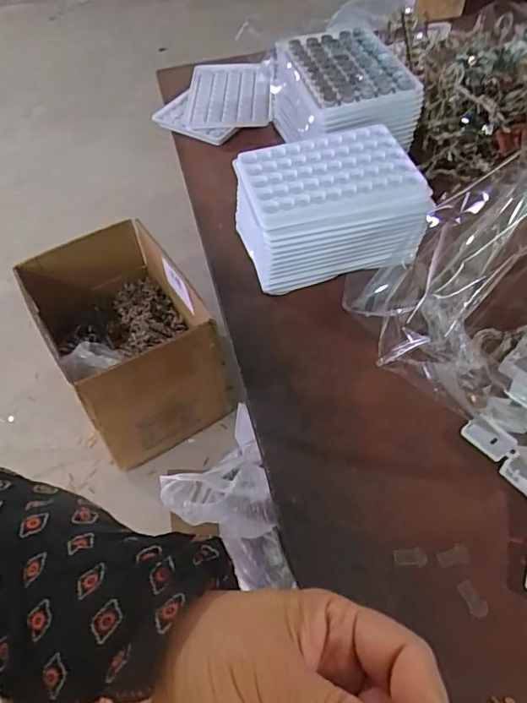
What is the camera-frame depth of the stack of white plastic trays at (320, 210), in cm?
40.7
